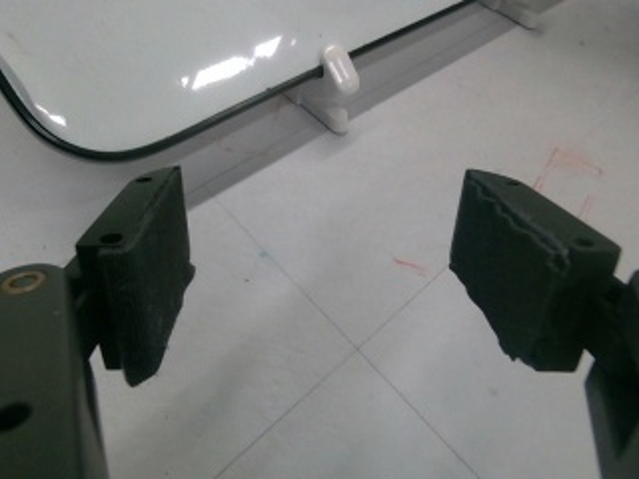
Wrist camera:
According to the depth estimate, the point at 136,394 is 13.3 centimetres from the camera.
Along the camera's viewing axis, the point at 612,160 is 22.6 centimetres out.
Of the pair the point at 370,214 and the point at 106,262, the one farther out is the point at 370,214.
